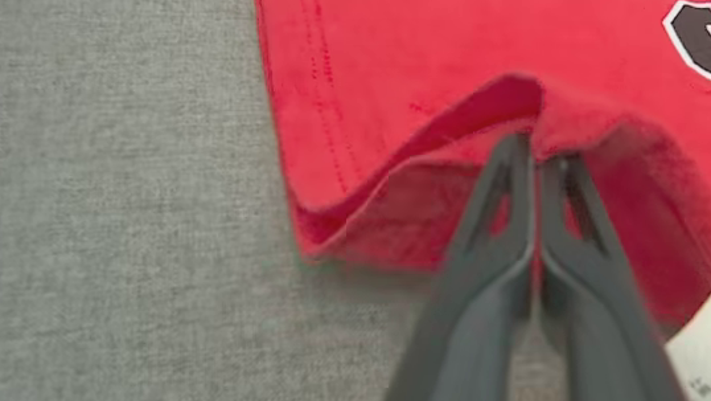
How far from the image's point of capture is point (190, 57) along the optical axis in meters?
0.20

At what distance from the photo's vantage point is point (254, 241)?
0.17 m

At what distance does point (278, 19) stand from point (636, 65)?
118 millimetres

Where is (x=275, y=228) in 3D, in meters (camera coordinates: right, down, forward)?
(-0.019, 0.007, 0.173)

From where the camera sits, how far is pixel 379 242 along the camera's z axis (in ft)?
0.51

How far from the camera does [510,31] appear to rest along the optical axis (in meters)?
0.21

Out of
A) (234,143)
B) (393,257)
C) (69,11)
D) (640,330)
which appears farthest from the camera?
(69,11)

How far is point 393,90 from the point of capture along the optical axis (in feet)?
0.62

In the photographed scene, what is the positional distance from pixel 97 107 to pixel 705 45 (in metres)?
0.20

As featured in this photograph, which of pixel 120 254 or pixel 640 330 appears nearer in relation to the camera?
pixel 640 330

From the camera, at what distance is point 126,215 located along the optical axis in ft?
0.57

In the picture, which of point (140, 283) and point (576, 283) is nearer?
point (576, 283)

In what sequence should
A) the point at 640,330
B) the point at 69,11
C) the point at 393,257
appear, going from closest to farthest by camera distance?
the point at 640,330
the point at 393,257
the point at 69,11

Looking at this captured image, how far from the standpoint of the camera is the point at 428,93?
18.9cm

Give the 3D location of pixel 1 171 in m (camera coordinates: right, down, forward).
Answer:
(-0.084, -0.008, 0.178)

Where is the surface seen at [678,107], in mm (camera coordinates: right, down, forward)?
(105, -29, 194)

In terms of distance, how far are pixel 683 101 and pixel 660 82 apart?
0.034 ft

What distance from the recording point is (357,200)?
0.527ft

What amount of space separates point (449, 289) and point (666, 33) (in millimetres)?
184

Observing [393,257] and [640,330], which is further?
[393,257]

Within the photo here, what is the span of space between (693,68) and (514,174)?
153 mm

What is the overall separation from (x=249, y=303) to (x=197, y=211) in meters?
0.03

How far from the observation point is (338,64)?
0.641 feet
